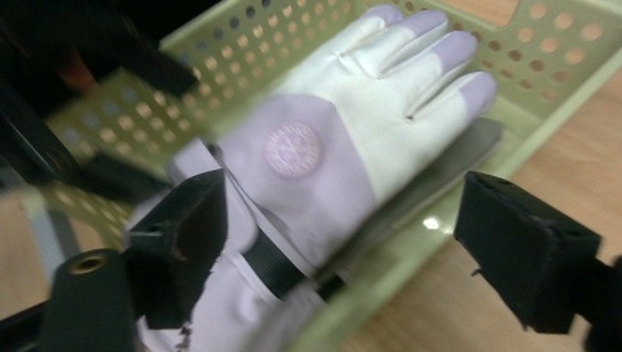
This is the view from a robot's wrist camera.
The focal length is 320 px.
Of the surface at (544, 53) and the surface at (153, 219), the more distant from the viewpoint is the surface at (544, 53).
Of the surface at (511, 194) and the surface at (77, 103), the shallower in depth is the surface at (511, 194).
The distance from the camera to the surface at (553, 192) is 0.200 metres.
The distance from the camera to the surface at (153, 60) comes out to 0.185 metres.
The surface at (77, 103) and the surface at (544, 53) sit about 0.295 metres from each other.
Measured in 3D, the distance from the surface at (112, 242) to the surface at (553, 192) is 0.282 metres.
